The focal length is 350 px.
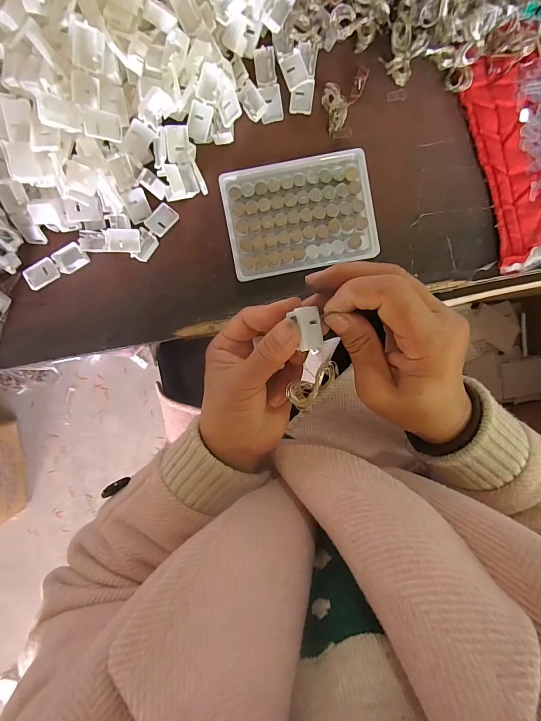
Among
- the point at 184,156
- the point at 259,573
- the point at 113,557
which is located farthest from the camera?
the point at 184,156

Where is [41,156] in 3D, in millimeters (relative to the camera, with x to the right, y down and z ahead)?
(-174, -155, 268)

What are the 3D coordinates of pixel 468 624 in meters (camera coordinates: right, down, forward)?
(0.083, 0.111, 0.148)

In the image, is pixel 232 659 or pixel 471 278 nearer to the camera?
pixel 232 659

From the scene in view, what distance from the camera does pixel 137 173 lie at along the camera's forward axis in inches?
11.93

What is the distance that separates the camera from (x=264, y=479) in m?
0.276

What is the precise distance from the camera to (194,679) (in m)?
0.167

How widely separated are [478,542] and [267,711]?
138 millimetres

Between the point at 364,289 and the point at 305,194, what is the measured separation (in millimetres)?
163

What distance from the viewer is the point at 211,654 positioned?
0.569 feet

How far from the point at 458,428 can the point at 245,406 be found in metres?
0.143

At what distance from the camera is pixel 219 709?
0.151 meters

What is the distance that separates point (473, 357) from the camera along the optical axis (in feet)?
3.173

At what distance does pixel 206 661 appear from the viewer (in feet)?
0.564

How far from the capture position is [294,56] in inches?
12.01

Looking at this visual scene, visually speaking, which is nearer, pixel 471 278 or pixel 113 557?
pixel 113 557

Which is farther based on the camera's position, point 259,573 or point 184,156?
point 184,156

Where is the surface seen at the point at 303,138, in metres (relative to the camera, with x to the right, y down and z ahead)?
(0.030, -0.203, 0.323)

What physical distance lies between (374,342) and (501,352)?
911 mm

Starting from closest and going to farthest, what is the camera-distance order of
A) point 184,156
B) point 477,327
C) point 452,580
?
point 452,580, point 184,156, point 477,327

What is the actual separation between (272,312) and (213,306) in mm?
116

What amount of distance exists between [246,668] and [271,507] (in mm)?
99

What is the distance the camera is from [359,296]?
0.633 ft
